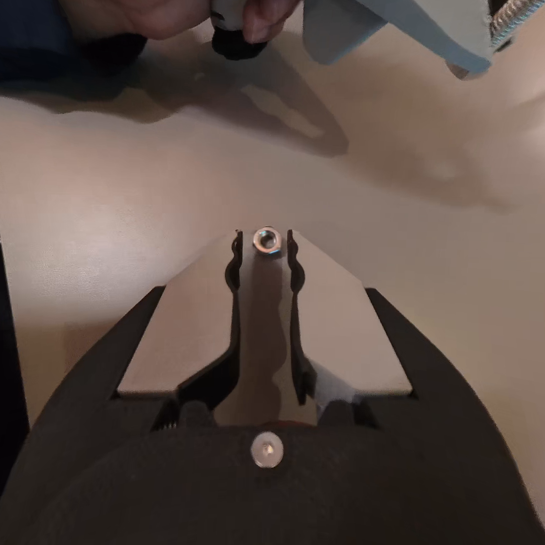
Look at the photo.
Depth comparison of the spot at pixel (60, 297) and the spot at pixel (472, 60): the farther is the spot at pixel (60, 297).
Looking at the spot at pixel (468, 163) and the spot at pixel (413, 35), the one further back is the spot at pixel (468, 163).
The spot at pixel (29, 291) has a depth from the camera of 160 mm.
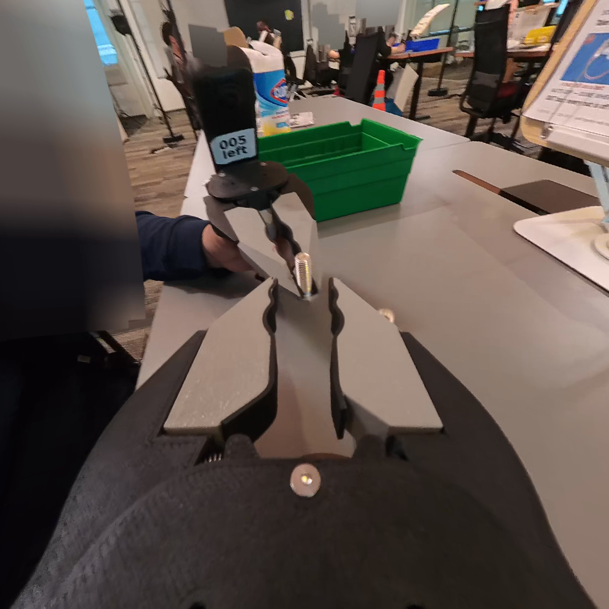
Depth comparison of the spot at pixel (431, 372) and the spot at pixel (363, 309): the farther is the spot at pixel (363, 309).
Looking at the spot at pixel (168, 35) and the spot at pixel (594, 168), the one further back is the spot at pixel (168, 35).
The spot at pixel (526, 41) has a depth from the camera of 2084 mm.
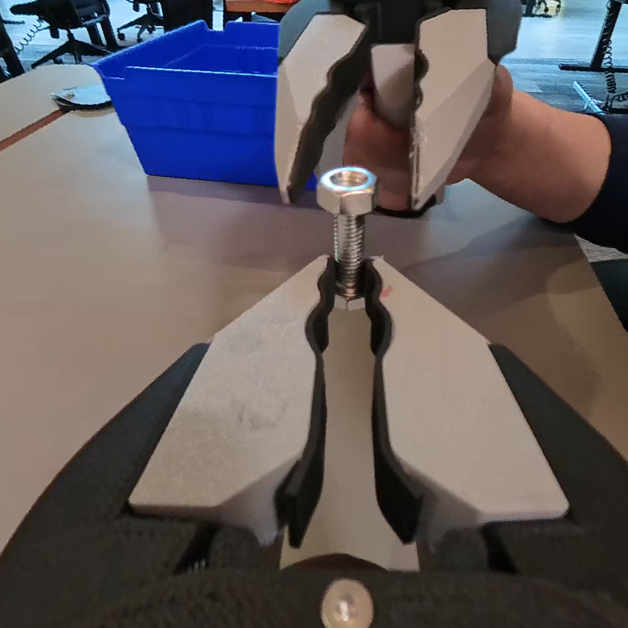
Depth comparison of the spot at pixel (285, 456) and the spot at pixel (30, 290): the farther is the spot at pixel (30, 290).
Looking at the spot at pixel (107, 407) and the spot at pixel (230, 111), the one further back is the spot at pixel (230, 111).
The spot at pixel (379, 155) has a depth from the camera of 230 mm.
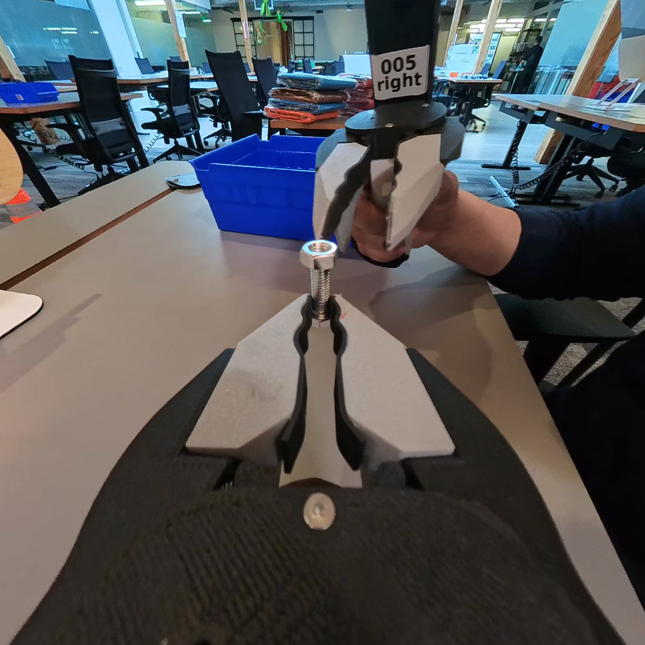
Depth comparison of the spot at pixel (189, 331) and the spot at pixel (440, 89): the farther is the spot at pixel (440, 89).
Looking at the spot at pixel (538, 197) and the spot at pixel (270, 415), the one further back is the spot at pixel (538, 197).
The spot at pixel (541, 590) has a depth from the camera of 41 mm.
